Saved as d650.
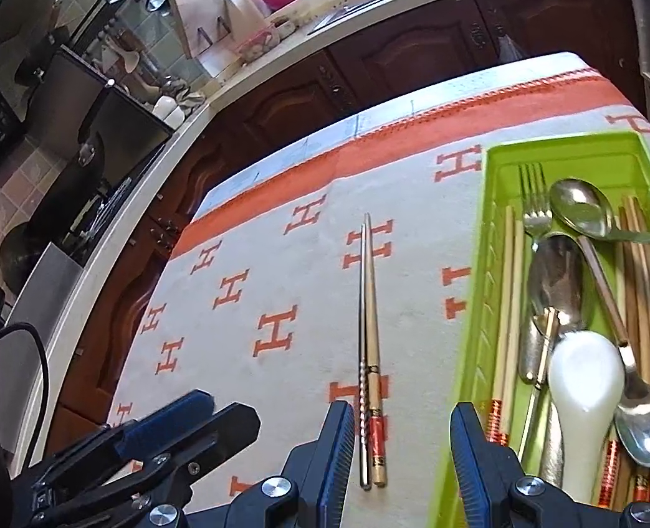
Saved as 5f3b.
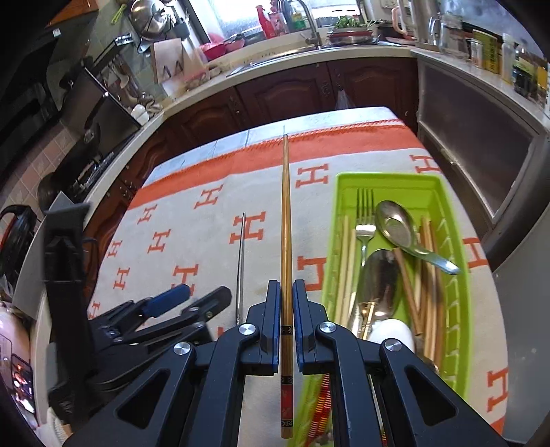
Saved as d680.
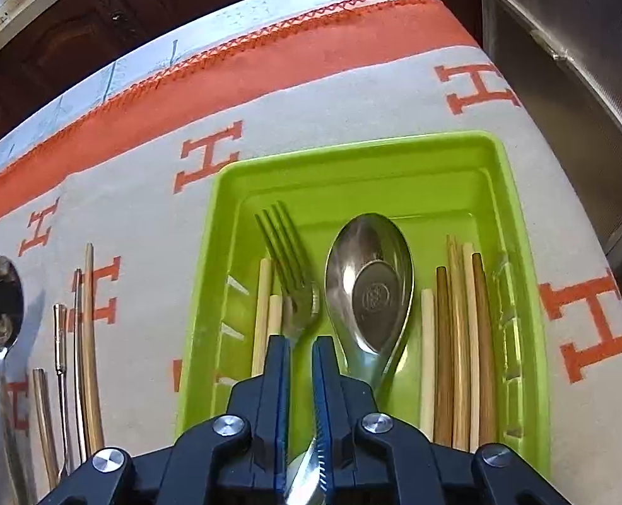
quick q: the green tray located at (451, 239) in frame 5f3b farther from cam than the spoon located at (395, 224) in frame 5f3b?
No.

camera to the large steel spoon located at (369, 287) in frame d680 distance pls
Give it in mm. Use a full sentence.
The camera is separated from the large steel spoon located at (369, 287) in frame d680 by 149 mm.

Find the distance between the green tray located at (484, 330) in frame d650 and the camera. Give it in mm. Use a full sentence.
Looking through the camera, the green tray located at (484, 330) in frame d650 is about 185 mm away.

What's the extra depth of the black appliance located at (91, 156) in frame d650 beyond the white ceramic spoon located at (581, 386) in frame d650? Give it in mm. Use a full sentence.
Along the viewing axis, the black appliance located at (91, 156) in frame d650 lies beyond the white ceramic spoon located at (581, 386) in frame d650 by 628 mm.

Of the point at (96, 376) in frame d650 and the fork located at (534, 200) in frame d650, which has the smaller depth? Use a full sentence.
From the camera's viewpoint, the closer of the point at (96, 376) in frame d650 and the fork located at (534, 200) in frame d650 is the fork located at (534, 200) in frame d650.

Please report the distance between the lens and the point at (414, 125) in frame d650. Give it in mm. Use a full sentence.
Along the camera's viewing axis, the point at (414, 125) in frame d650 is 434 mm out.

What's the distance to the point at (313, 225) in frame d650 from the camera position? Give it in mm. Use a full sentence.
The camera's distance to the point at (313, 225) in frame d650 comes out to 404 mm.

